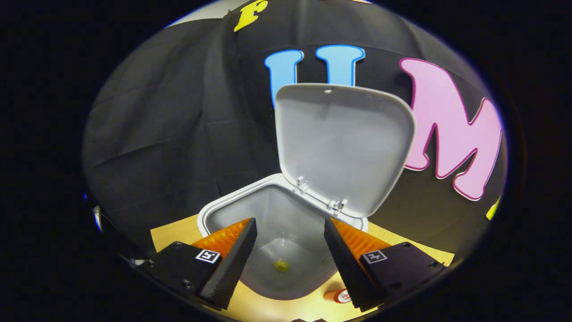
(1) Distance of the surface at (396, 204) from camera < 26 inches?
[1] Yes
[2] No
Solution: 1
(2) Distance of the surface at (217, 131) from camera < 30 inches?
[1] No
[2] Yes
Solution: 2
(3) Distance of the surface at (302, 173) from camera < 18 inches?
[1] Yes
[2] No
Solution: 1
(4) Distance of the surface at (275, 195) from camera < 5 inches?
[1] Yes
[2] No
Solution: 2
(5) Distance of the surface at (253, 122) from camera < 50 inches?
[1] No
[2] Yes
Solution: 2
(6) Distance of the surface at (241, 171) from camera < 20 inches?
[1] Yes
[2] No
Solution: 2
